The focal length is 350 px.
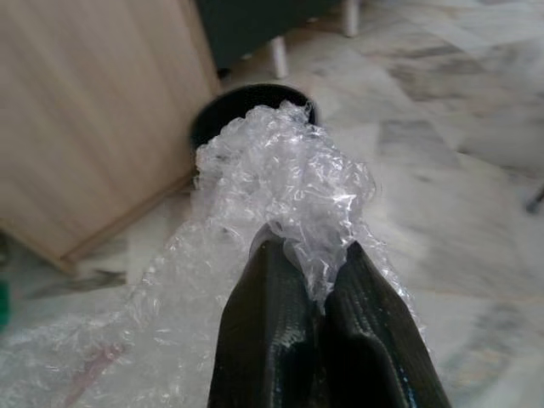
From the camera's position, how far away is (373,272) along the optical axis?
66mm

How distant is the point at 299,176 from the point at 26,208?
2.896ft

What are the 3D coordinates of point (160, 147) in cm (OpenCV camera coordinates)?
(-29.3, -14.5, 87.2)

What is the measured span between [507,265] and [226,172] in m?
0.891

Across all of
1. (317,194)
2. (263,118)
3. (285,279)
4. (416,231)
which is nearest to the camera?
(285,279)

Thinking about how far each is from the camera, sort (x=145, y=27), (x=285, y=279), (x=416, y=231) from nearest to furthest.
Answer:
(x=285, y=279) < (x=145, y=27) < (x=416, y=231)

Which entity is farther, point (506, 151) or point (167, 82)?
point (506, 151)

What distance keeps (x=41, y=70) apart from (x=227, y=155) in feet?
2.140

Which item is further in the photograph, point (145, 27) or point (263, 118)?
point (145, 27)

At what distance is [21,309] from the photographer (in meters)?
0.862

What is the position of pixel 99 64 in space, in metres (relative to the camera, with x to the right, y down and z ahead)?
(-0.345, -0.274, 0.668)

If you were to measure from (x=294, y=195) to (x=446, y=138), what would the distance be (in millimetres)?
1094

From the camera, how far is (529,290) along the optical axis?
778 millimetres

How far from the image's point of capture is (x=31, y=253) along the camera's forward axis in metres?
0.964

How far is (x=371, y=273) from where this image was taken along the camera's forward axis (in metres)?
0.066

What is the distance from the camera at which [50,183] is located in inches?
30.26

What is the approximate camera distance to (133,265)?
2.960 ft

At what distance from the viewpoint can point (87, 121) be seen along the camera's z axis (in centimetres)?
73.4

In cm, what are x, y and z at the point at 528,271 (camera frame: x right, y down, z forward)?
(58.4, 15.5, 79.6)

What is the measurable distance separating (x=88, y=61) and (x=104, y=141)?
18.6cm

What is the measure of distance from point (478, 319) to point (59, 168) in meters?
0.987

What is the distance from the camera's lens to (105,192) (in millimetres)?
845

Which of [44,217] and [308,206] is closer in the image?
[308,206]
